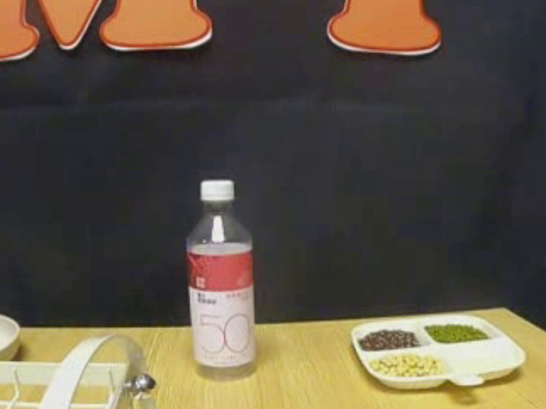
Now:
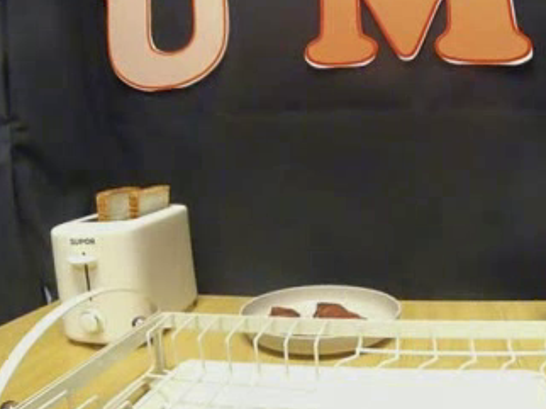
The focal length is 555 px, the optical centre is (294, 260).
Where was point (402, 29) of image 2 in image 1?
[67, 14]
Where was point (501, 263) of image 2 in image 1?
[168, 283]
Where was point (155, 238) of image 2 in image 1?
out of view
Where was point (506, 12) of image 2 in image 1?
out of view
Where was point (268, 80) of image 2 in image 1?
out of view
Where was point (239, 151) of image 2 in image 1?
out of view
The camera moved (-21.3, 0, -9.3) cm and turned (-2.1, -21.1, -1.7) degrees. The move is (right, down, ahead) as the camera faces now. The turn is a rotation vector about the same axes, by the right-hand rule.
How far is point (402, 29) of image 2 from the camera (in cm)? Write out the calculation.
Same point in image 1: (67, 14)
Lens distortion: too large to triangulate
Estimated depth ≈ 76.8 cm
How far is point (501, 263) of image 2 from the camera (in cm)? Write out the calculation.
Same point in image 1: (168, 283)
Lens distortion: too large to triangulate
Estimated depth ≈ 80.4 cm
